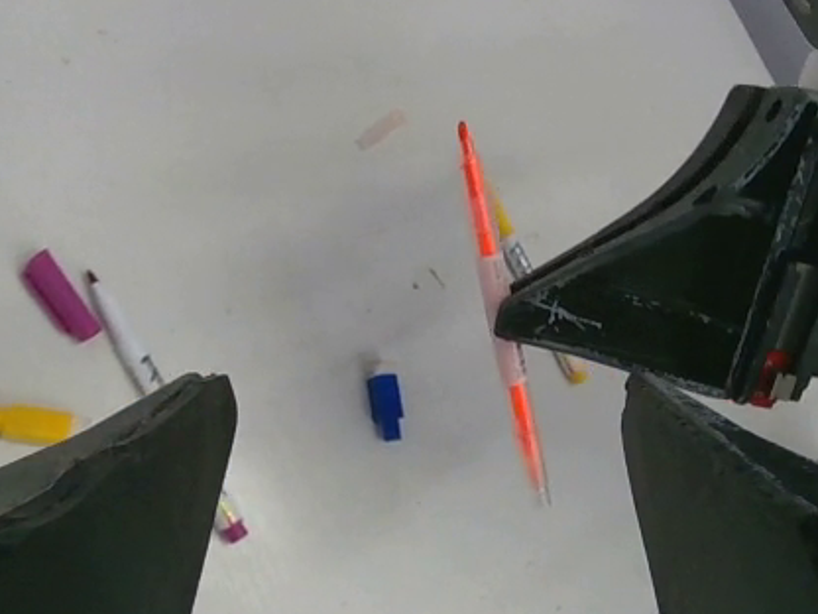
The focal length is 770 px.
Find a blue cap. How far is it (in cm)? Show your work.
Location: (384, 386)
Edges: (381, 375), (391, 439)
Span in pixels = sqrt((391 - 381)**2 + (439 - 375)**2) = 65 px
Actual span ~ 3.2 cm
Distance = focal length * actual span / span in pixels = 770 * 3.2 / 65 = 37.9 cm
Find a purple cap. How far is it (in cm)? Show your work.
Location: (42, 274)
Edges: (31, 259), (87, 338)
Span in pixels = sqrt((87 - 31)**2 + (338 - 259)**2) = 97 px
Actual span ~ 4.0 cm
Distance = focal length * actual span / span in pixels = 770 * 4.0 / 97 = 31.8 cm
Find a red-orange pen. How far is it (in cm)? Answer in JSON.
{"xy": [492, 270], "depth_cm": 26.9}
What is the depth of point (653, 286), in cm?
25.9
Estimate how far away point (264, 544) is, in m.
0.344
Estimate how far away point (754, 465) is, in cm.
9.5
